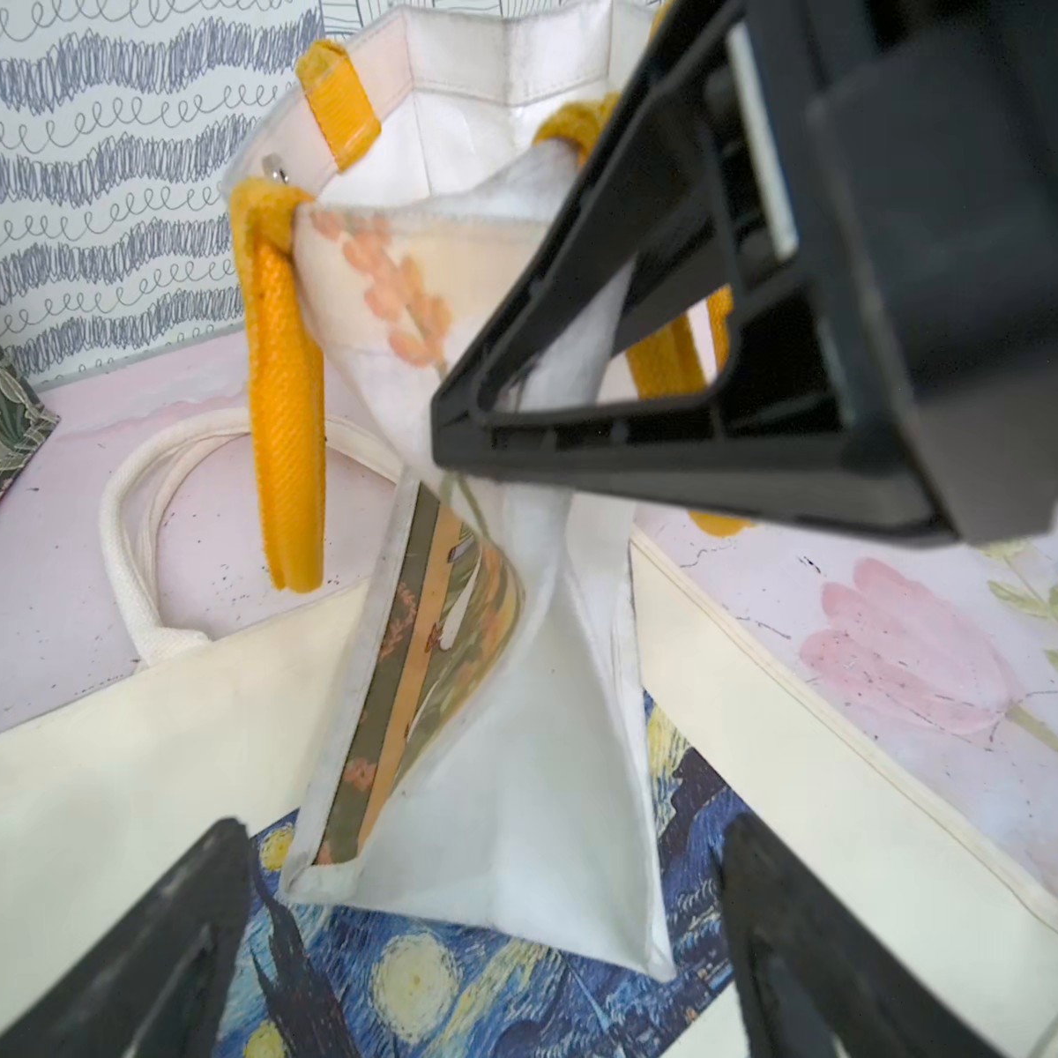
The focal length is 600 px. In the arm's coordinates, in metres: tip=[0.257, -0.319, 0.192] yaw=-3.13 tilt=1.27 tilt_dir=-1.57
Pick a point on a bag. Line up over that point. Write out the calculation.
Bag: at (193, 743)
Going straight down, the gripper lands at: (478, 1024)
Offset right in the image ≈ -0.136 m
Offset up in the image ≈ 0.099 m
Image right, in the arm's axes = (cos(yaw), sin(yaw)) = (cos(-3.13), sin(-3.13)) = (-1.000, -0.012)
Image up, in the arm's axes = (-sin(yaw), cos(yaw)) = (0.012, -1.000)
Move = offset right × image right + offset up × image up = -0.136 × (-1.000, -0.012) + 0.099 × (0.012, -1.000) = (0.137, -0.097) m
Target = tip + move = (0.257, -0.319) + (0.137, -0.097) = (0.394, -0.416) m
Length of the move = √(0.137² + (-0.097)²) = 0.168 m
Lined up before the move (within 0.02 m)? 0.168 ≥ 0.02, so no
